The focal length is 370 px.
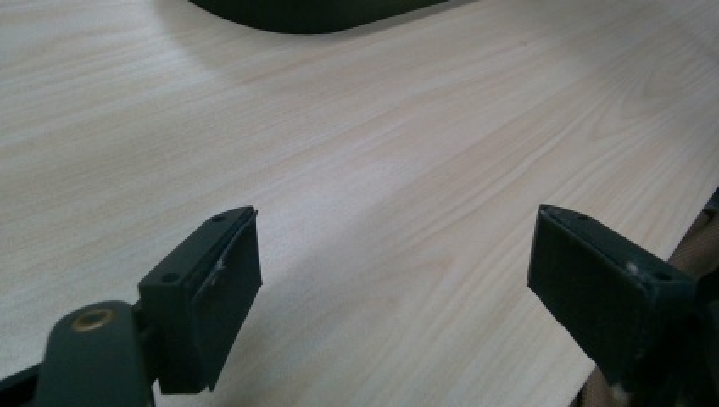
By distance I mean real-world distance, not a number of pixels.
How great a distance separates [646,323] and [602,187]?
16.9 centimetres

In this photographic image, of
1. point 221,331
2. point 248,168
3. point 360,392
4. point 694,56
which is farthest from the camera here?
point 694,56

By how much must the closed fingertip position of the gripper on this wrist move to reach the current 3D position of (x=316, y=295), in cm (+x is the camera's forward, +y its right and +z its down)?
(2.2, -2.6, 2.6)

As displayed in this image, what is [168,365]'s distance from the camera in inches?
2.63

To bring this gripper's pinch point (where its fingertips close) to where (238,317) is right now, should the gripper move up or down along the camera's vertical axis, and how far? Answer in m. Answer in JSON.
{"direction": "down", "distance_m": 0.019}

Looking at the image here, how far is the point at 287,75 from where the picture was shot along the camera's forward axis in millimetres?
181

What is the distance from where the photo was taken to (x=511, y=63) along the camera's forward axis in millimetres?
237

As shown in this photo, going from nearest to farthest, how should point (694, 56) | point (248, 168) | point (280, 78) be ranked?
point (248, 168)
point (280, 78)
point (694, 56)

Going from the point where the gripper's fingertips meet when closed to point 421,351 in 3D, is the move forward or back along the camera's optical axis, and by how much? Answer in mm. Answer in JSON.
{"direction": "forward", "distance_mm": 22}

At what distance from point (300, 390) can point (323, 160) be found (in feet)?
0.301

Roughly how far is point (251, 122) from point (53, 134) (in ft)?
0.239

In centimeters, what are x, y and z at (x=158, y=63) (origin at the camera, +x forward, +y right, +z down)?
(16.4, -9.0, -6.3)

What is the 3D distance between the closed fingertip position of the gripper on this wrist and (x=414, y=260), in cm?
4.5

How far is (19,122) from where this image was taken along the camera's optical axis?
0.136 metres

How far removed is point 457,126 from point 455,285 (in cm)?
8.8

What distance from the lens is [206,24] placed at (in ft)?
0.598

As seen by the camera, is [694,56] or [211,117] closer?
[211,117]

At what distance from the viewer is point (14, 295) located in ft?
0.367

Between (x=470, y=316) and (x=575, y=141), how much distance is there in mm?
136

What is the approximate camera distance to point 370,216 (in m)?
0.157

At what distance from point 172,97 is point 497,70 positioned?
18.6 centimetres

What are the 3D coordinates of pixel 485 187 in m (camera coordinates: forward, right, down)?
(0.182, 0.062, -0.008)

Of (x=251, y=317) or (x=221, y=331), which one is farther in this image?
(x=251, y=317)

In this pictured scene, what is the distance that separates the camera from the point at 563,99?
0.234 m

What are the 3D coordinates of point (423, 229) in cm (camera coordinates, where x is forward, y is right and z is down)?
(16.1, 2.8, 1.1)

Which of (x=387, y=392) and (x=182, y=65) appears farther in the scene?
(x=182, y=65)

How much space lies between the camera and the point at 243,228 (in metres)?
0.087
